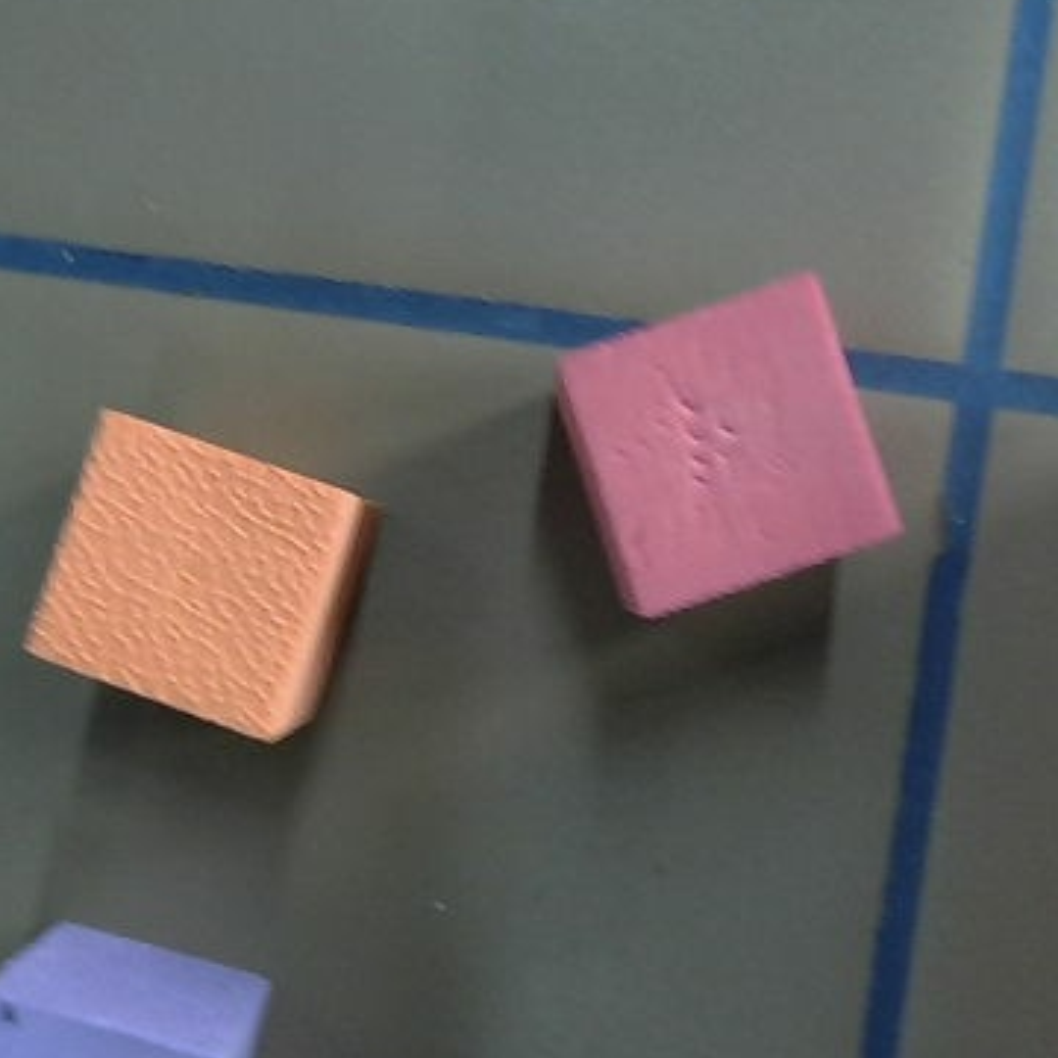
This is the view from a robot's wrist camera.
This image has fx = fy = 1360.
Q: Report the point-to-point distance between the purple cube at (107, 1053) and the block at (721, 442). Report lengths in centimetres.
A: 19.8 cm
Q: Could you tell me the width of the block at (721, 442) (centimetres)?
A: 6.2 cm
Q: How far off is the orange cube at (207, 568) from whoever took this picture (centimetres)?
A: 31.1 cm
